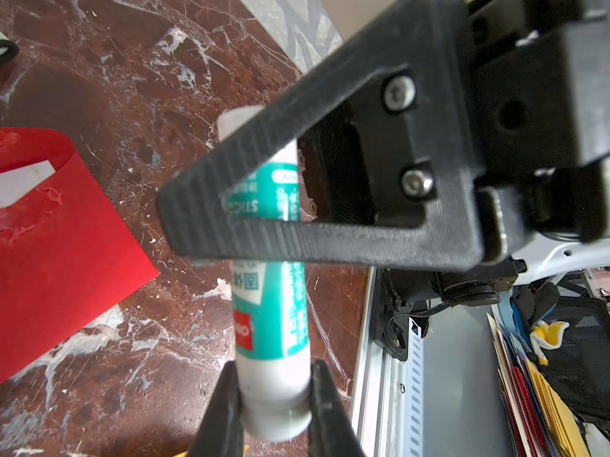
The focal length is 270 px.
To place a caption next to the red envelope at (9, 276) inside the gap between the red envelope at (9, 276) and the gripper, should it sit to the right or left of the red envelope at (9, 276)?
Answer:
right
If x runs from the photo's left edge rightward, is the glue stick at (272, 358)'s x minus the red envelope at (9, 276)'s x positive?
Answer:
yes
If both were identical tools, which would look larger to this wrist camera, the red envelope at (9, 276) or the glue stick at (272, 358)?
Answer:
the glue stick
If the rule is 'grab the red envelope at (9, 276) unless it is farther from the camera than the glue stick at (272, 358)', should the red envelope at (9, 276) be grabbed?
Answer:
no
